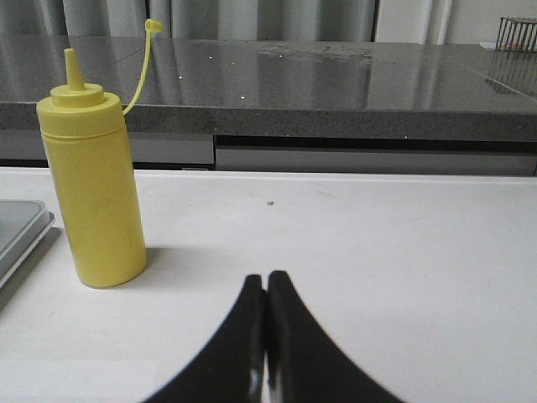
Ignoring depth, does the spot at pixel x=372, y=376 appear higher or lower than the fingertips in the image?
lower
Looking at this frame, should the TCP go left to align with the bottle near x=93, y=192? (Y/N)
Y
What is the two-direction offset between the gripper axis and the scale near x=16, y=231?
left 23.7 centimetres, then down 10.0 centimetres
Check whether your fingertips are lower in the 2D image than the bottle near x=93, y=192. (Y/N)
Y
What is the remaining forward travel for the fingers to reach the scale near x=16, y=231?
25.1 centimetres
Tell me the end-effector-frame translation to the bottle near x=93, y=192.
left 14.1 centimetres, then down 4.5 centimetres, then forward 20.9 centimetres
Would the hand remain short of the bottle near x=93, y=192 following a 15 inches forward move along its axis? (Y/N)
N
